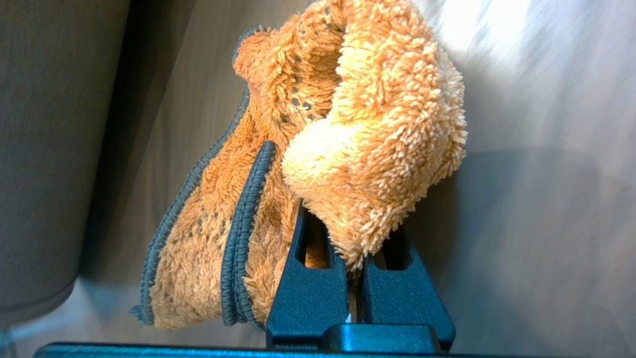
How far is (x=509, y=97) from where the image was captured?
0.114 m

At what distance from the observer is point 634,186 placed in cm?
10.0

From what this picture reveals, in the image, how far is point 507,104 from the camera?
115mm
